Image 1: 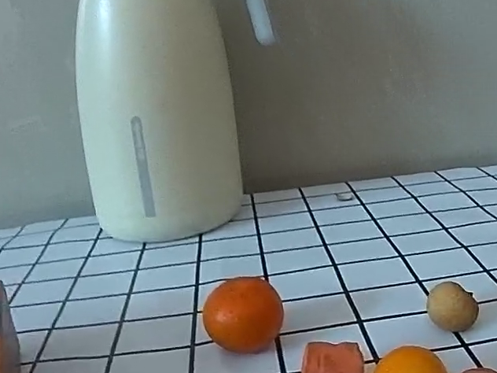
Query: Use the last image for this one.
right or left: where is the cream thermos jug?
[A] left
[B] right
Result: [A] left
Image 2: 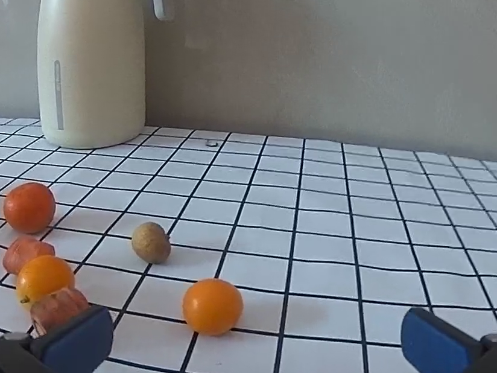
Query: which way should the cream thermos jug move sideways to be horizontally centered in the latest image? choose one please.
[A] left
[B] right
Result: [B] right
